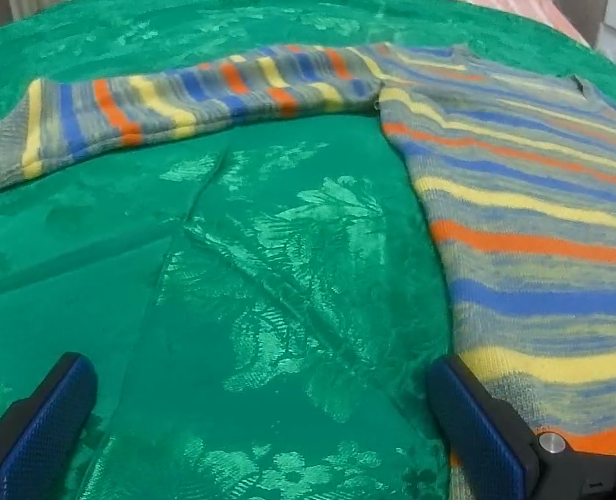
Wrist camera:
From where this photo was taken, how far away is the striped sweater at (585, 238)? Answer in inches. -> Around 5.8 inches.
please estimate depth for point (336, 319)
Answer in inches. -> Looks like 4.7 inches.
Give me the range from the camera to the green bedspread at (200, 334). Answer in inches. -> About 4.3 inches from the camera.
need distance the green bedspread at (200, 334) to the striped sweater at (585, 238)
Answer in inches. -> My estimate is 6.5 inches.
